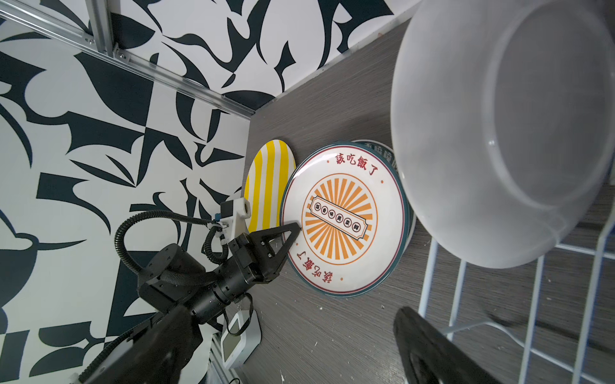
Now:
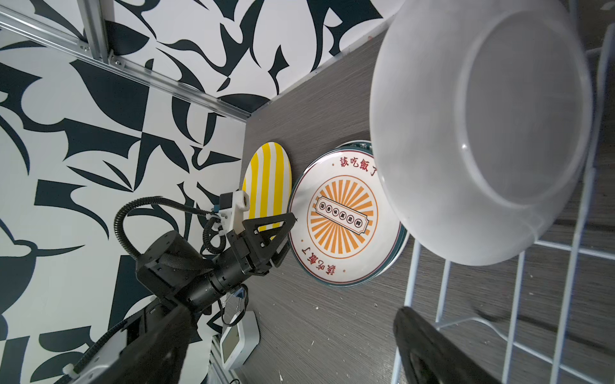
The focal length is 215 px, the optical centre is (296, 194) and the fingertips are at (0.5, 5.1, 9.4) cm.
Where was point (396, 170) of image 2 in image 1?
[416, 168]
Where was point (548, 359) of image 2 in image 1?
[567, 367]
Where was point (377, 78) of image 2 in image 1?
[398, 73]
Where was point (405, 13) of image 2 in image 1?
[425, 8]
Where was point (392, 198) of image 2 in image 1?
[412, 197]
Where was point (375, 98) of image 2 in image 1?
[396, 93]
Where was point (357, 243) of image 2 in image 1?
[356, 249]
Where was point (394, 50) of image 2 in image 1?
[416, 45]
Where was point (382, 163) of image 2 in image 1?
[402, 161]
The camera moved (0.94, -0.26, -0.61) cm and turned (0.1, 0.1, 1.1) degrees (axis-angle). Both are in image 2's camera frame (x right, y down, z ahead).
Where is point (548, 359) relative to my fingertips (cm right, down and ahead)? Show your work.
In image 1: (567, 367)
Lens distortion: small
Without the rotation = (567, 367) rotated by (-0.1, -0.1, -1.1) degrees = (570, 362)
Disparity in x = 570 − 548 = 22 px
Pixels from centre = 570 − 296 = 274 px
Depth = (focal length × move right − pixels from centre × move ahead) / disparity = (215 × 0.94 − 274 × (-0.61)) / 22 = (202.1 − (-167.14)) / 22 = 369.24 / 22 = 16.8 cm
Right of the camera ≈ 19.7 cm
Down from the camera ≈ 12.0 cm
Offset = (right, down, depth) − fingertips = (19.7, 12.0, 16.8) − (0.5, 5.1, 9.4) = (19.2, 6.9, 7.4) cm
Would closing now pinch that exact spot? no
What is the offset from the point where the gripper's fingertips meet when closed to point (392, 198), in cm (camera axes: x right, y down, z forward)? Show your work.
In image 1: (412, 197)
Lens distortion: small
Without the rotation = (412, 197) rotated by (-0.1, -0.1, -1.1) degrees = (412, 195)
Disparity in x = 412 − 392 = 20 px
Pixels from centre = 412 − 296 = 116 px
Depth = (focal length × move right − pixels from centre × move ahead) / disparity = (215 × 0.94 − 116 × (-0.61)) / 20 = (202.1 − (-70.76)) / 20 = 272.86 / 20 = 13.6 cm
Right of the camera = (x − centre x) × depth / focal length = (392 − 296) × 13.6 / 215 = 6.1 cm
Down from the camera = (y − centre y) × depth / focal length = (198 − 194) × 13.6 / 215 = 0.3 cm
Offset = (right, down, depth) − fingertips = (6.1, 0.3, 13.6) − (0.5, 5.1, 9.4) = (5.6, -4.8, 4.2) cm
Would closing now pinch that exact spot? no
